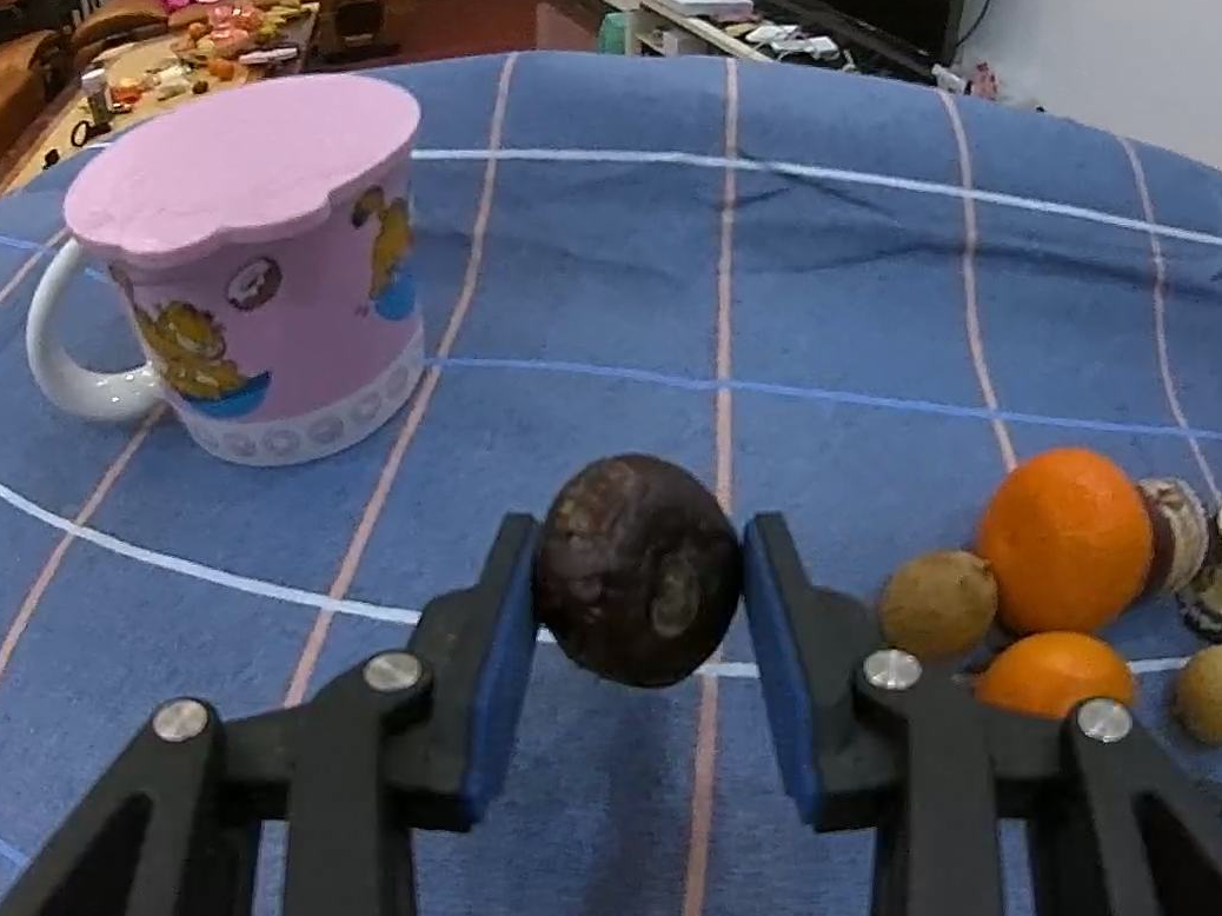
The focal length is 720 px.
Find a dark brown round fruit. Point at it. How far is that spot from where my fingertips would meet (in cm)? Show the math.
Where the fingertips would meet: pixel (639, 542), depth ≈ 13.1 cm
Dark brown round fruit: pixel (636, 586), depth ≈ 10.2 cm
Ahead = object depth - fingertip depth = 10.2 - 13.1 = -2.9 cm
Right of the fingertips ≈ 0.0 cm
Down from the fingertips ≈ -0.1 cm
Distance = √(ahead² + right² + down²) = √((-2.9)² + 0.0² + (-0.1)²) = 2.9 cm
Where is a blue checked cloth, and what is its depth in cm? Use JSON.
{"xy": [722, 280], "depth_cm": 24.7}
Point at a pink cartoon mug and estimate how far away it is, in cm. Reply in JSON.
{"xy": [263, 292], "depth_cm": 14.8}
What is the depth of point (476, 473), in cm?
18.6
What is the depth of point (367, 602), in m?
0.15
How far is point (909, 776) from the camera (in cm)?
5.9
